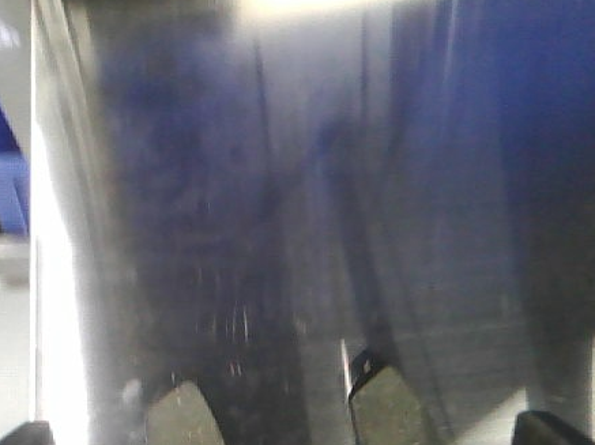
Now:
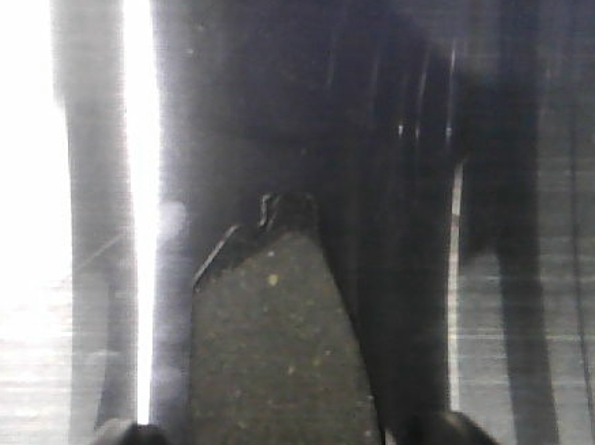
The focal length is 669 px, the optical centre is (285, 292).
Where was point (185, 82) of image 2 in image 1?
[136, 332]
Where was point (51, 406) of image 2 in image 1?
out of view
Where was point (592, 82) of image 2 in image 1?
[300, 313]
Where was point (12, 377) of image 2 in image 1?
out of view
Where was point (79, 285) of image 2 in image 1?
[95, 420]
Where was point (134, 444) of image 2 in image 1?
on the gripper
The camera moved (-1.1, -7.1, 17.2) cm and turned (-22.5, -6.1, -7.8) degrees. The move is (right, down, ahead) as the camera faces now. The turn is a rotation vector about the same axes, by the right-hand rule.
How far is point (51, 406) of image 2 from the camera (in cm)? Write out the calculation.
Match in image 1: out of view, so can't triangulate
Depth ≈ 12.8 cm
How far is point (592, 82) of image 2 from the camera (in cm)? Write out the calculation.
Match in image 1: (300, 313)
Lens distortion: small
With the camera's turn undone = (300, 313) rotated by (22.5, 6.1, 7.8) degrees = (392, 46)
Shift in x = 392 − 592 = -200 px
Pixels from centre = 392 − 285 = 107 px
Depth = (focal length × move right − pixels from centre × move ahead) / shift = (669 × (-1.1) − 107 × 17.2) / (-200) = (-735.9 − 1840.4) / (-200) = -2576.3 / (-200) = 12.9 cm
